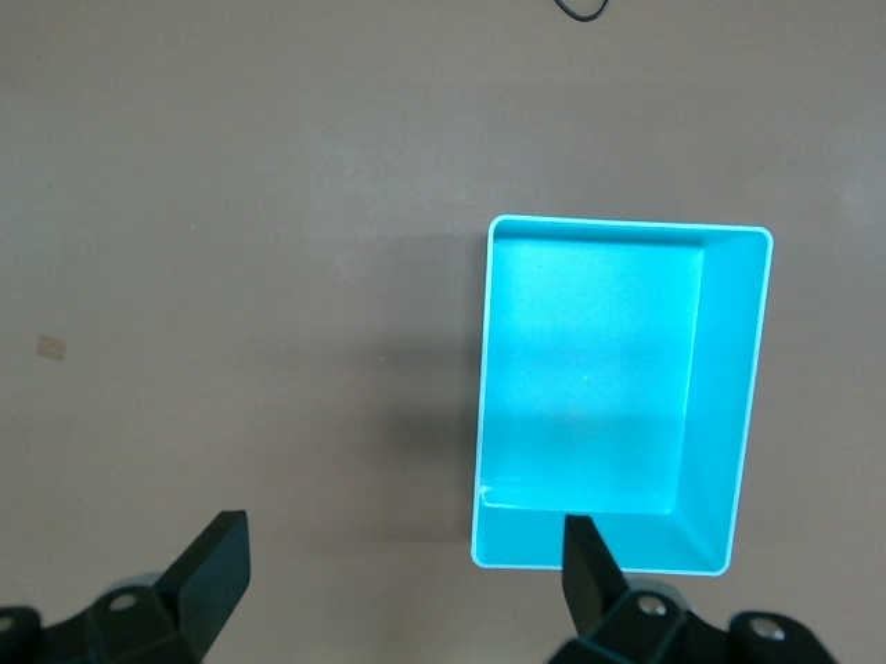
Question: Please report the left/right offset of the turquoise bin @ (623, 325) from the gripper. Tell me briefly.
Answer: 19.8 cm right, more or less.

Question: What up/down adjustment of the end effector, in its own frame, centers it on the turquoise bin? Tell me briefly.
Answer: Estimate: 2.3 cm up.

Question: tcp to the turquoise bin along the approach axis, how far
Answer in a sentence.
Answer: That'd be 39.4 cm.

